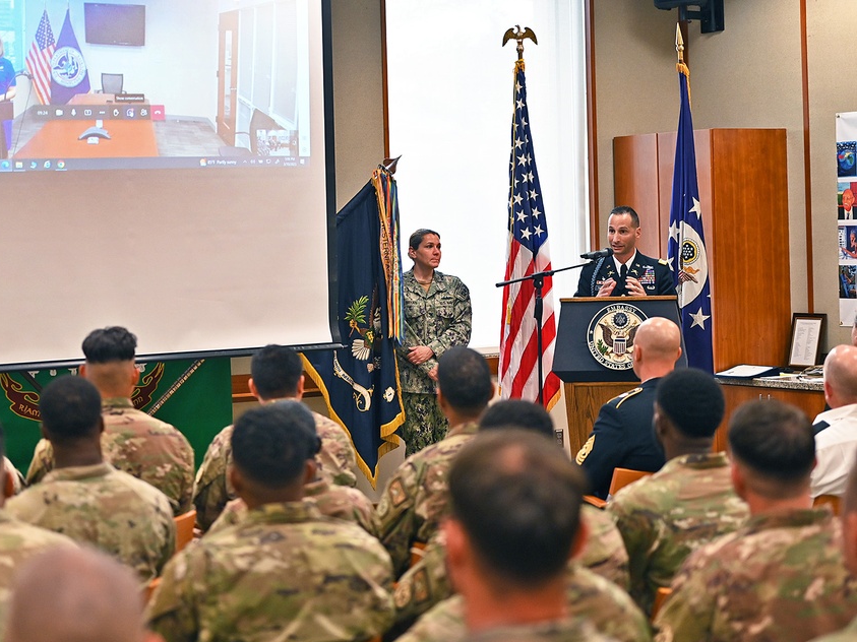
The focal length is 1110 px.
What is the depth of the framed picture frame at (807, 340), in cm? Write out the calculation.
Edge pixels: (810, 312), (806, 367)
Real size: about 33.6 cm
Size in the image = sqrt((810 - 806)^2 + (367 - 312)^2) = 55 px
Depth = focal length * real size / size in the image = 1110 * 33.6 / 55 = 678.1 cm
